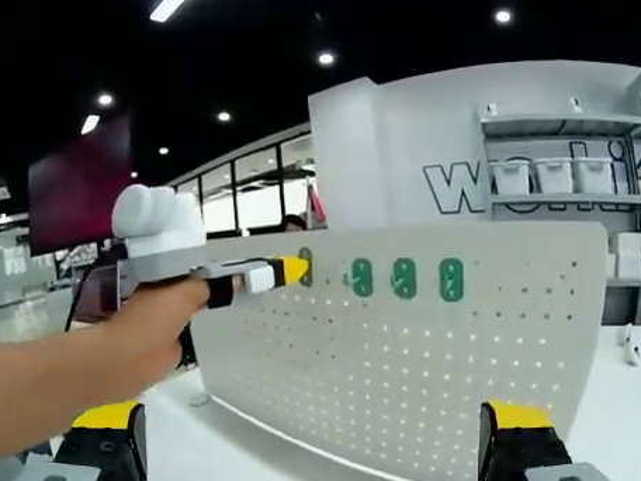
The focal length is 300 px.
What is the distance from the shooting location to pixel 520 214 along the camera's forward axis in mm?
2105

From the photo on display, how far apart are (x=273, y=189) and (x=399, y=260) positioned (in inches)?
162.73

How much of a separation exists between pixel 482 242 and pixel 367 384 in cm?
22.7

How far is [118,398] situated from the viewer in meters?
0.17

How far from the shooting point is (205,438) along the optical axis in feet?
1.48

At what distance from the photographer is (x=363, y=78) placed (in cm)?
260.7

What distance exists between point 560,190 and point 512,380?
1.96 metres

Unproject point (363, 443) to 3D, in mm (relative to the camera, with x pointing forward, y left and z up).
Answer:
(358, -66, -295)

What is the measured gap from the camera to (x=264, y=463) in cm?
38.7

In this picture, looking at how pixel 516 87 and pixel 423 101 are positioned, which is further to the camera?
pixel 423 101

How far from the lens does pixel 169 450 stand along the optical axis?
397 millimetres

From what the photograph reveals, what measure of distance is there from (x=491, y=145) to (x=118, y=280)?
2.70 metres

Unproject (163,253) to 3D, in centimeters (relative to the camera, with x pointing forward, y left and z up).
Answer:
(19.8, 11.6, -0.8)

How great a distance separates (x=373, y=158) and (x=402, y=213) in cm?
59.1

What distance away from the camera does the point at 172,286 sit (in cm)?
20.7

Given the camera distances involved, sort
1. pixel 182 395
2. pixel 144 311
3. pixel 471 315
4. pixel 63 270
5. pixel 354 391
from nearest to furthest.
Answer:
pixel 144 311
pixel 471 315
pixel 354 391
pixel 182 395
pixel 63 270

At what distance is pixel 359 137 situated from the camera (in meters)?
2.67

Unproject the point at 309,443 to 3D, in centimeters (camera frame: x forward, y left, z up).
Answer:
(42.5, 1.6, -34.8)

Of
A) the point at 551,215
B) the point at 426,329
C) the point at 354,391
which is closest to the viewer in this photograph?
the point at 426,329

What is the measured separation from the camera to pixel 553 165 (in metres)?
1.48

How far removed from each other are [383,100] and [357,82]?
12.78 inches

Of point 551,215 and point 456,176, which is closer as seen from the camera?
point 551,215

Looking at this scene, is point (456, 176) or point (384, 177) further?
point (384, 177)
